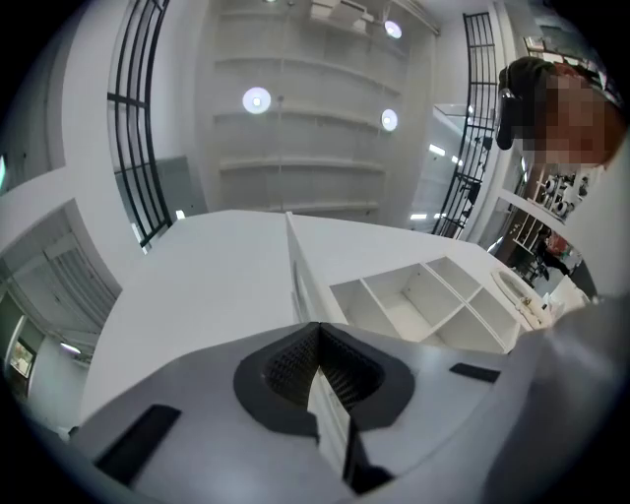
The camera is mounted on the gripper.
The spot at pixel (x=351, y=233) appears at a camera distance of 1.4 metres.
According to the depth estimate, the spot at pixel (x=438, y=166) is 4.3 metres from the camera.
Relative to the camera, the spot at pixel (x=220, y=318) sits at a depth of 0.6 metres.
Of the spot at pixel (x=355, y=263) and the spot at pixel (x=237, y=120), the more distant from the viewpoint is the spot at pixel (x=237, y=120).
